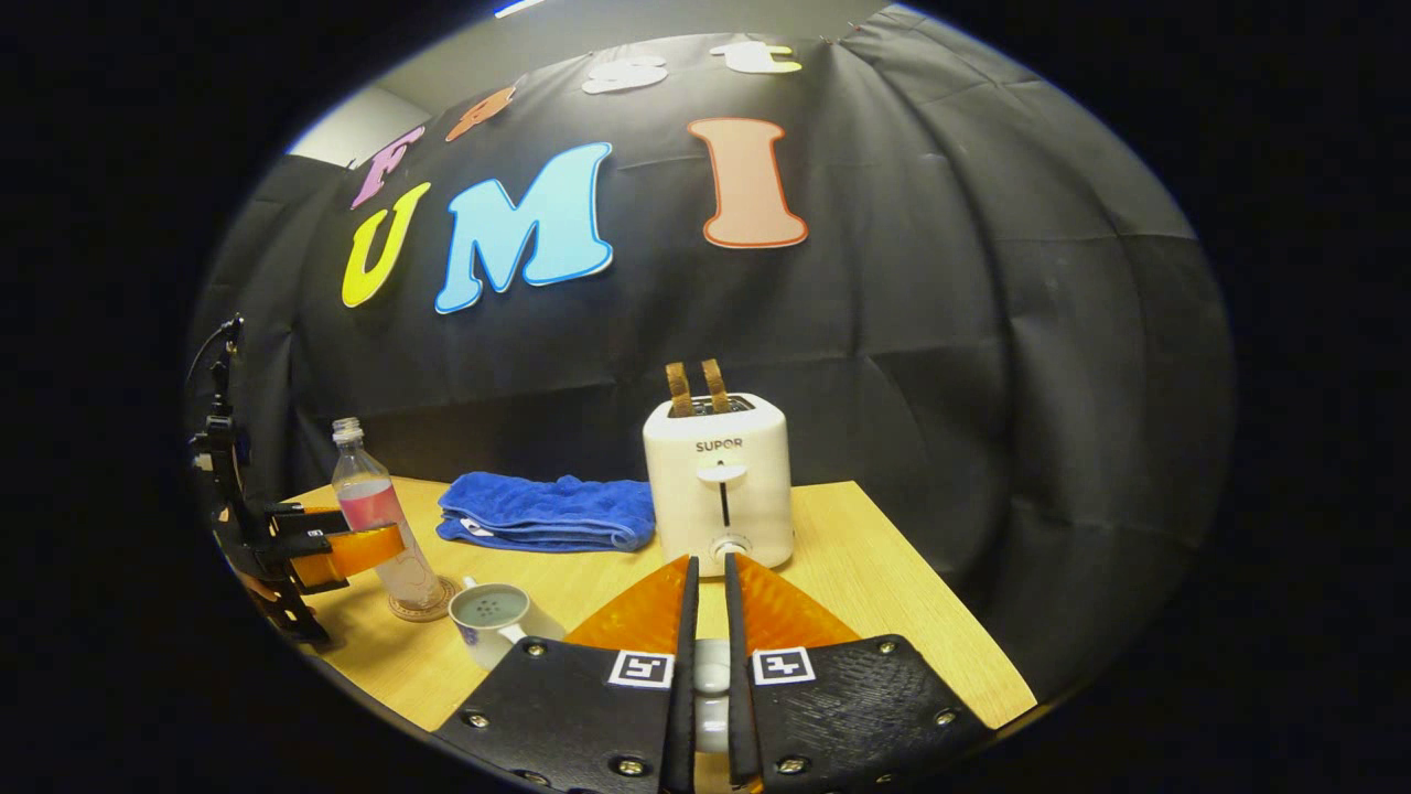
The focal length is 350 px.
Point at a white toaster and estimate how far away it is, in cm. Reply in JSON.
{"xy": [718, 453], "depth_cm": 26.3}
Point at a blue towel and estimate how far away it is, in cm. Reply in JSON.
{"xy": [516, 514], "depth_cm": 37.9}
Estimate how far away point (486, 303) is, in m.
0.47
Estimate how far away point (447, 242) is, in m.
0.45
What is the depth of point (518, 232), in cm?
45.2
